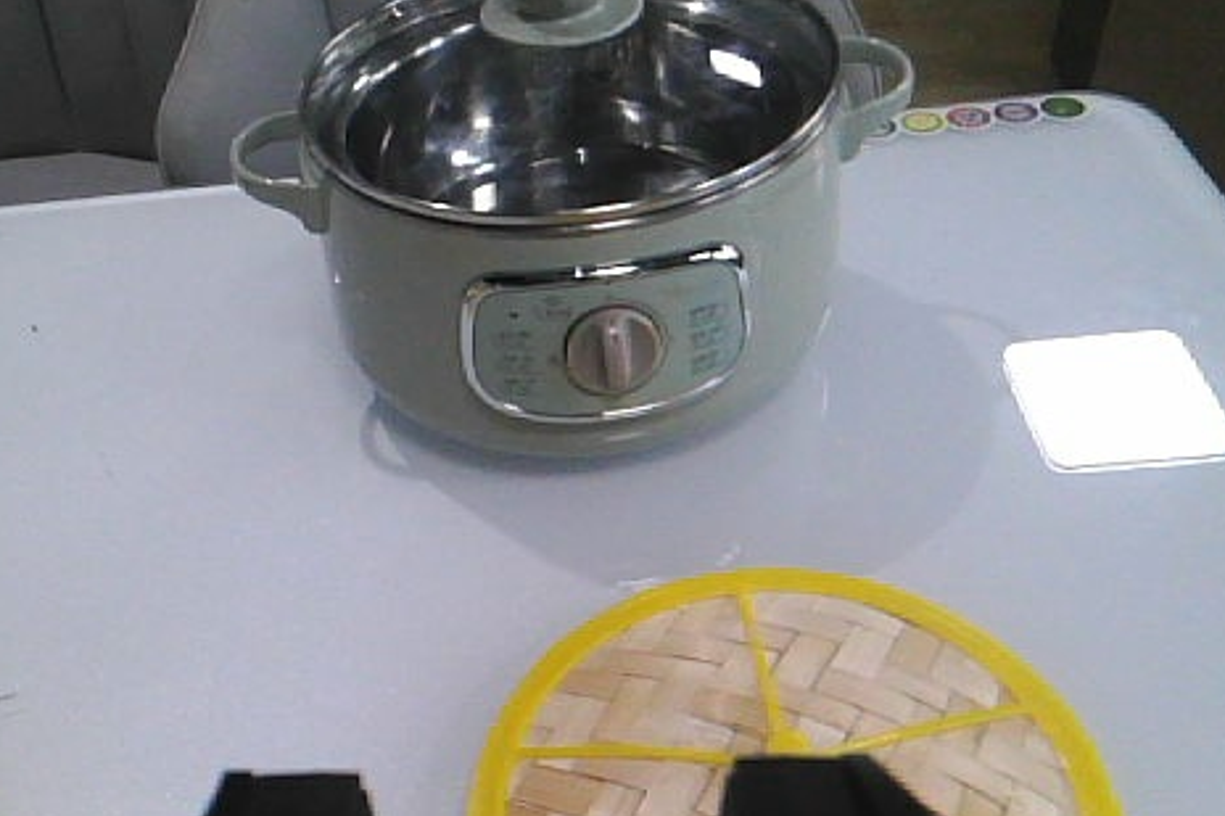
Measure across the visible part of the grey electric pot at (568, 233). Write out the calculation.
Real size ≈ 25.1 cm
Opposite edges: (305, 91), (828, 292)
Size in pixels = sqrt((828 - 305)^2 + (292 - 91)^2) = 560 px
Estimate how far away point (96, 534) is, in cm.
60.7
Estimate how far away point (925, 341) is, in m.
0.654
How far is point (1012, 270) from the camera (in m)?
0.688
